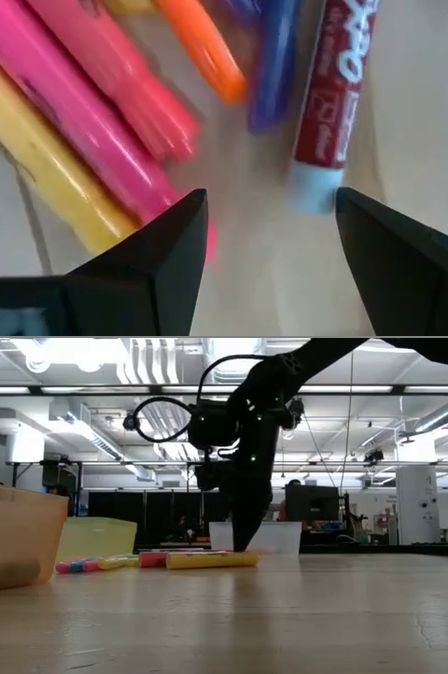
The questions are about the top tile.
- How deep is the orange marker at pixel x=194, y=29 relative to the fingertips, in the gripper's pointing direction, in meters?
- 0.016 m
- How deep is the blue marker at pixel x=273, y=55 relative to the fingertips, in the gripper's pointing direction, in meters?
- 0.016 m
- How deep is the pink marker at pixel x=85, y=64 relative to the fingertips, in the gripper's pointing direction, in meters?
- 0.007 m
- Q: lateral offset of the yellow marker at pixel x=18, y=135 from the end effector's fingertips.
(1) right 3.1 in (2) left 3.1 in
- 2
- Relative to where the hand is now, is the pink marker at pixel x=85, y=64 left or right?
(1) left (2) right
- 1
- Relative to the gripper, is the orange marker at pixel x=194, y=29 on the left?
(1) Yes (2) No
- 1
